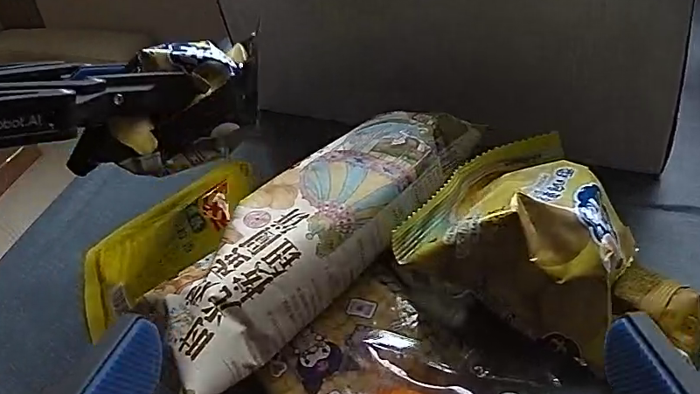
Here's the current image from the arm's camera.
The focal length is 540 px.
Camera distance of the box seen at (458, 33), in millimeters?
278 mm
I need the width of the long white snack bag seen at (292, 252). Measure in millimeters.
56 mm
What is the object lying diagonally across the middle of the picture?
A long white printed snack bag
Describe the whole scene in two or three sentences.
Several shiny snack packages, including a long white printed one and some yellow ones, are piled on a dark surface between two blue gripper fingertips. Behind them stands a plain, pale box-like panel. At the upper left, a black robot gripper is holding another shiny package.
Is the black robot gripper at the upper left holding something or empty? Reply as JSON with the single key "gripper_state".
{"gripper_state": "holding something"}
